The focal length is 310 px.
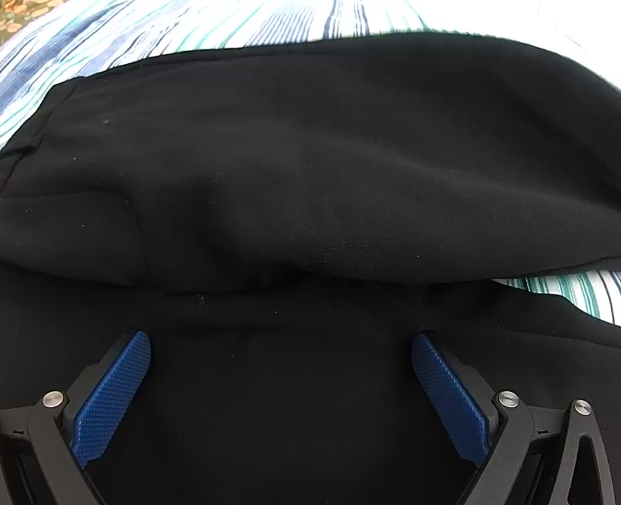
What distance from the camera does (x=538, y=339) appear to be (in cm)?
11.0

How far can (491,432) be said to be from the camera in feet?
0.20

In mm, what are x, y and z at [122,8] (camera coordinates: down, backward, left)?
(-359, -278, 264)

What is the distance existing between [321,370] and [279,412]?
23mm

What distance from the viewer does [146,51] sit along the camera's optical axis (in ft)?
0.74

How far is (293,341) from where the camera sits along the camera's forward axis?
11.6cm

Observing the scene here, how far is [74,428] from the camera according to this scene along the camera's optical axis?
52 millimetres

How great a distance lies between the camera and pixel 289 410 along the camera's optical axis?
0.10 metres

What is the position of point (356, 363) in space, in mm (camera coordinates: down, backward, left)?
(43, -114, -19)

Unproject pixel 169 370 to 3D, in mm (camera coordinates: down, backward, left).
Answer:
(48, -109, 56)

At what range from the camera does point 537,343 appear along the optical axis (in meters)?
0.11

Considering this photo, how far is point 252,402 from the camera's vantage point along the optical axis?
0.346 ft

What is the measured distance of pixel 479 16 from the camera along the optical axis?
0.847ft
